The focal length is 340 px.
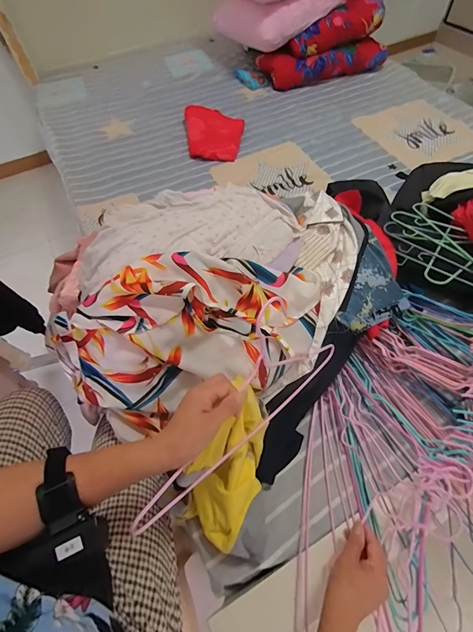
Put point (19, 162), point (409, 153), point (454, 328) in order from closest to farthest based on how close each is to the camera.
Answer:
point (454, 328)
point (409, 153)
point (19, 162)

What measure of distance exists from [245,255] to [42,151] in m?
1.785

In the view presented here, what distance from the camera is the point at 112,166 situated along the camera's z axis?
3.695 feet

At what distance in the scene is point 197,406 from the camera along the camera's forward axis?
41.3cm

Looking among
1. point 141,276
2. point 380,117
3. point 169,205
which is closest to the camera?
point 141,276

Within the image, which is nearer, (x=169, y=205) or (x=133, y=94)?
(x=169, y=205)

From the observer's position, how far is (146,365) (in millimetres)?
557

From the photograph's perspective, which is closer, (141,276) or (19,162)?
(141,276)

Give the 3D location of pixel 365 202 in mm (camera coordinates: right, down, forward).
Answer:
(359, -320, 905)

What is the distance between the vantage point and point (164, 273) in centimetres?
55.0

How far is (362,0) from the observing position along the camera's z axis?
1.181 metres

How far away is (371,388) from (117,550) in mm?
496

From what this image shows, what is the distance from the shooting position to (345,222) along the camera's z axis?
686mm

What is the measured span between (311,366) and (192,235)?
1.071 ft

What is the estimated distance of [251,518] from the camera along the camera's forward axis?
0.558 metres

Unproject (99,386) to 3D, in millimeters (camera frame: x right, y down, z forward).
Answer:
(-226, 112, 570)

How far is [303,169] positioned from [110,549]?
1065 mm

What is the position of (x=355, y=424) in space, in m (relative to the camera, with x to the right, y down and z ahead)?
(0.225, 0.201, 0.665)

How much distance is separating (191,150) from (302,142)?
400mm

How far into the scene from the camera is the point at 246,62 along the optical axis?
57.86 inches

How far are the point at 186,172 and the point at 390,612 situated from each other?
3.724ft

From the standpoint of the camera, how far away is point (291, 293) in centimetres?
61.0

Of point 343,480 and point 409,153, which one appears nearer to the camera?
point 343,480
